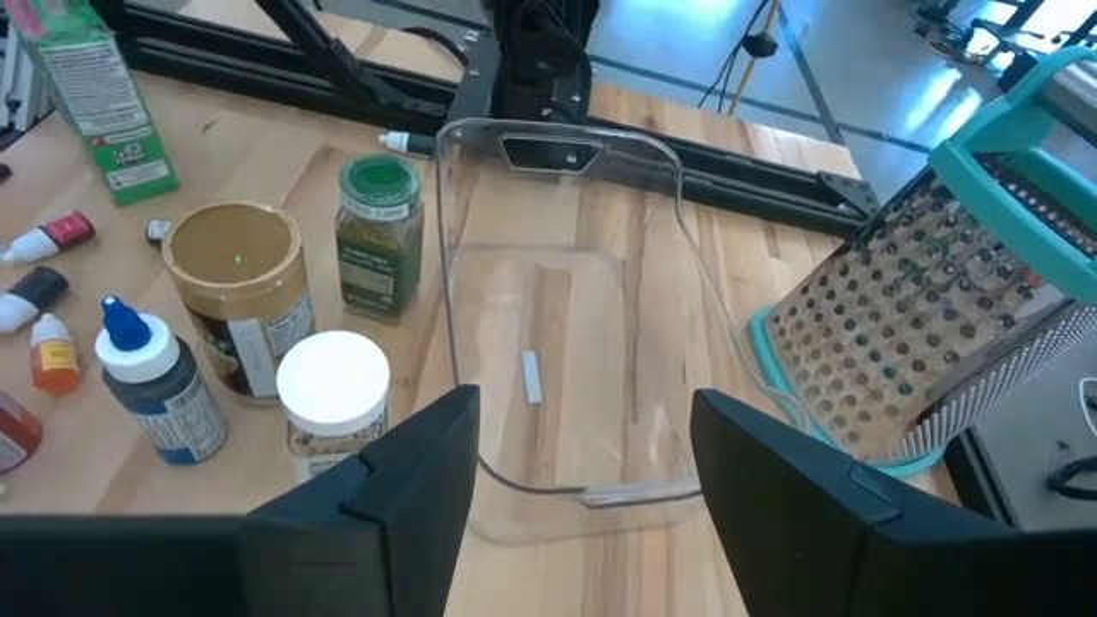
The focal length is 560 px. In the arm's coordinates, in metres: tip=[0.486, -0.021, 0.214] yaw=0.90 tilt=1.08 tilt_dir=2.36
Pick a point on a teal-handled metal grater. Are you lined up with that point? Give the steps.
Teal-handled metal grater: at (928, 326)
Spot straight below the gripper: below the image
Error right in the image ~ 0.238 m
Error up in the image ~ 0.146 m
Image right, in the arm's axes = (cos(yaw), sin(yaw)) = (cos(0.90), sin(0.90)) = (0.622, 0.783)
Image up, in the arm's axes = (-sin(yaw), cos(yaw)) = (-0.783, 0.622)
Move = error right * image right + error up * image up = 0.238 * (0.622, 0.783) + 0.146 * (-0.783, 0.622) = (0.034, 0.277) m
New position = tip + move = (0.486, -0.021) + (0.034, 0.277) = (0.520, 0.256) m
Length of the move = sqrt(0.034**2 + 0.277**2) = 0.279 m
Lined up (within 0.02 m)? 0.279 >= 0.02, so no
